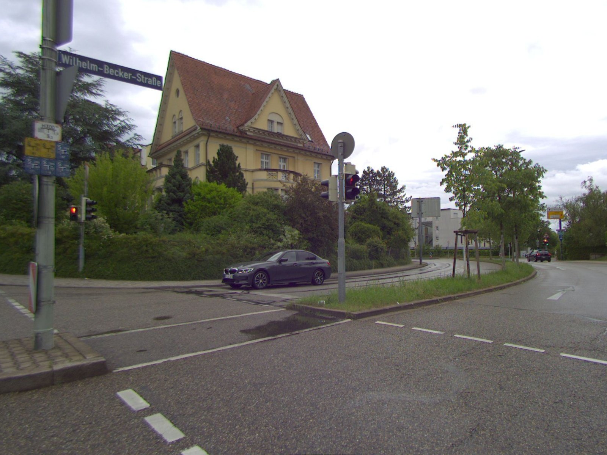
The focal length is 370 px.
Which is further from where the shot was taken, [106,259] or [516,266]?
[516,266]

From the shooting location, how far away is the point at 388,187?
7044 centimetres

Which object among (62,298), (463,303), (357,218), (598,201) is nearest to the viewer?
(463,303)

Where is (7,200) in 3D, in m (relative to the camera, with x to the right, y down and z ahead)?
(-13.91, -1.20, 18.52)

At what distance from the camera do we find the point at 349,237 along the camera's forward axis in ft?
103

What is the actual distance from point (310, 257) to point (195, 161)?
1856 cm

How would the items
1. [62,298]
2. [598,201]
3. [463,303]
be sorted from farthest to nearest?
[598,201]
[62,298]
[463,303]

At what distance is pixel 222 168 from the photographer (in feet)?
89.7

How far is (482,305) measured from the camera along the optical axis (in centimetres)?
781

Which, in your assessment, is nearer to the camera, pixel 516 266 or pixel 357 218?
pixel 516 266

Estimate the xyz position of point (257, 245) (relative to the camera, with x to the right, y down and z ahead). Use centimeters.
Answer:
(-243, 91, 2003)

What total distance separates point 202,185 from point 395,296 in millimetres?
18232

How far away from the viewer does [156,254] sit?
16.0 m

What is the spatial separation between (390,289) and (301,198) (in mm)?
14988

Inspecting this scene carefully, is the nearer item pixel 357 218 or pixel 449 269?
pixel 449 269

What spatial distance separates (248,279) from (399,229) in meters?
25.7

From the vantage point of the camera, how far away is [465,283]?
10.7 metres

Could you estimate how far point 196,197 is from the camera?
23410mm

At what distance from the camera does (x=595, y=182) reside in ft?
152

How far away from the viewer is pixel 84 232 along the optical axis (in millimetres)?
15402

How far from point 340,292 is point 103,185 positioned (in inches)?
617

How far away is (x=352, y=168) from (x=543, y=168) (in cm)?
1136

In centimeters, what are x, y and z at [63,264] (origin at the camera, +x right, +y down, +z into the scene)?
(-924, 136, 1507)
